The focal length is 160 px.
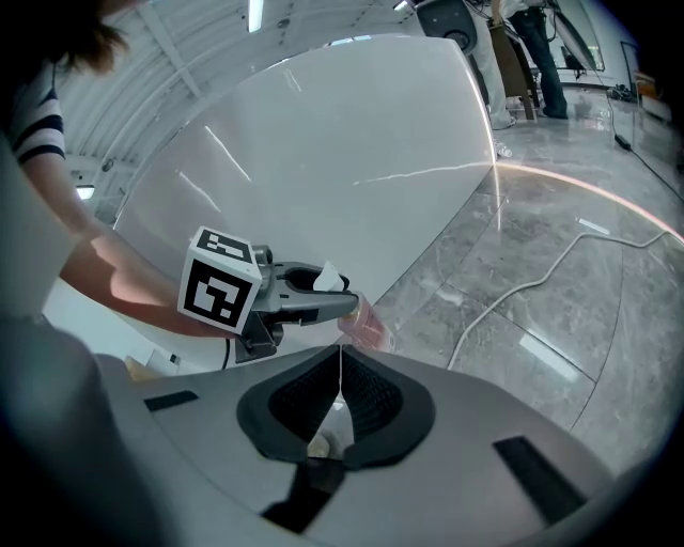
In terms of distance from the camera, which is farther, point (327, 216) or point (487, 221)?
point (487, 221)

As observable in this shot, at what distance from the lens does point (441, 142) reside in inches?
13.41

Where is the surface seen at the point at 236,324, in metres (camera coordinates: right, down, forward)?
(-0.098, 0.051, 0.129)

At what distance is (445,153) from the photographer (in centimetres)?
35.9

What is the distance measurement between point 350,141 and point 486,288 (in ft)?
1.379

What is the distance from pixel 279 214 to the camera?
26.1cm

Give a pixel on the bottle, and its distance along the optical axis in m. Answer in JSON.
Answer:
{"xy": [368, 322], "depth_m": 0.218}

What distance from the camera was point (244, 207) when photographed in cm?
23.1

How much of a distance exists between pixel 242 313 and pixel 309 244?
0.200 m

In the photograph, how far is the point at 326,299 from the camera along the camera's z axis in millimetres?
182

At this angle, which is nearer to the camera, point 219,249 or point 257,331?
point 219,249

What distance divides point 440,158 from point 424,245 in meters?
0.256

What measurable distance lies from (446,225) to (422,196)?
0.162 m

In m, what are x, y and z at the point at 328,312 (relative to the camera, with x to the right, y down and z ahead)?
(-0.017, 0.050, 0.184)

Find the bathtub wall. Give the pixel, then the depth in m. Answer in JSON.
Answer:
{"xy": [353, 161], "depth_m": 0.276}

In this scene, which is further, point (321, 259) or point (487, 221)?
point (487, 221)

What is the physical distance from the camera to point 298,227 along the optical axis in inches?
11.20

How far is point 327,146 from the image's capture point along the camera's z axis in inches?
9.69

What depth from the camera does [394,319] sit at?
38.7cm
